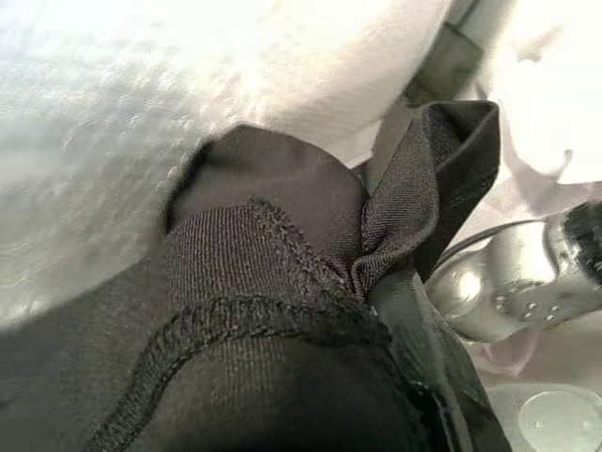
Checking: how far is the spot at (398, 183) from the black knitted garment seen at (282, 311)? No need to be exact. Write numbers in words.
four centimetres
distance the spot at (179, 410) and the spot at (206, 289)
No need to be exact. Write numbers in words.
two centimetres
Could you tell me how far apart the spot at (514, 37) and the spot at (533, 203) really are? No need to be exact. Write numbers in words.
seventeen centimetres
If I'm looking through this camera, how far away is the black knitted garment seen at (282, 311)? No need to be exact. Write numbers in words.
six centimetres
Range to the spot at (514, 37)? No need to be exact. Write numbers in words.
forty centimetres
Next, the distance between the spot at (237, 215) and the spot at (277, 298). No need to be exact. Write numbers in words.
two centimetres
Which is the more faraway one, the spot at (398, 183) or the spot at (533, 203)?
the spot at (533, 203)
